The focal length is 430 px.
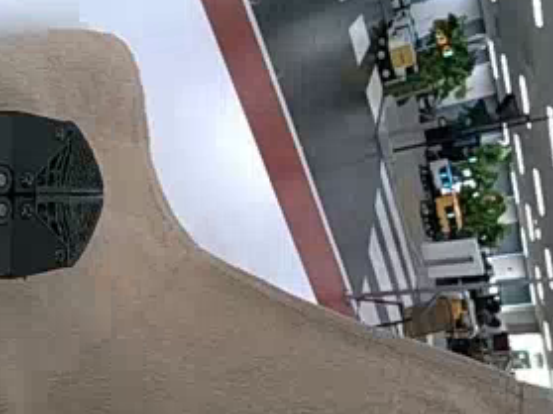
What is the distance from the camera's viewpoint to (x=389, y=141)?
22.308 feet

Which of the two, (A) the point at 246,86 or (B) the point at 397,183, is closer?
(A) the point at 246,86

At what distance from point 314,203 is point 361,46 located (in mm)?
4629

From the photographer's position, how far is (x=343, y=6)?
6318mm

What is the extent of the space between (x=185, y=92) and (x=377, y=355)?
0.267m

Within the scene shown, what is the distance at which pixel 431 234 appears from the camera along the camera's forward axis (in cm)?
893.9

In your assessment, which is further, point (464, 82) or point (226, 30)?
point (464, 82)

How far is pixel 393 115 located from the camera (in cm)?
829.4

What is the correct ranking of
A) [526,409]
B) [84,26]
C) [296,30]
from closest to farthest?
[526,409]
[84,26]
[296,30]

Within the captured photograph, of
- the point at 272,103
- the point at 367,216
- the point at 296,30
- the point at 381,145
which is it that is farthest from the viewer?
the point at 381,145

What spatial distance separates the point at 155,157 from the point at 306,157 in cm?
304.3

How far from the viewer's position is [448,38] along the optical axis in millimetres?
9050

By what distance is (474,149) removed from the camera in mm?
10426

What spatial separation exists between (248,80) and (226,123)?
2251 mm

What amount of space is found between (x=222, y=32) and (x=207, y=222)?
224.5 centimetres

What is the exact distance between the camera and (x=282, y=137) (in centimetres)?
294.8

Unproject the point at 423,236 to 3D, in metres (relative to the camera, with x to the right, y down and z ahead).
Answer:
(2.857, 0.579, 8.650)

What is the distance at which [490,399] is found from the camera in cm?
21.4

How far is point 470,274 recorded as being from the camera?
23.423 ft

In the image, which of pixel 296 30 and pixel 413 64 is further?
pixel 413 64

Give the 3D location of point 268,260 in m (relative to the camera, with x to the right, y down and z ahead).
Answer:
(-0.009, 0.058, 0.470)

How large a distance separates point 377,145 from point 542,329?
5653 millimetres

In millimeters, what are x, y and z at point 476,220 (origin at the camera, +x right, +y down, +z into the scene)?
(4489, 308, 9992)
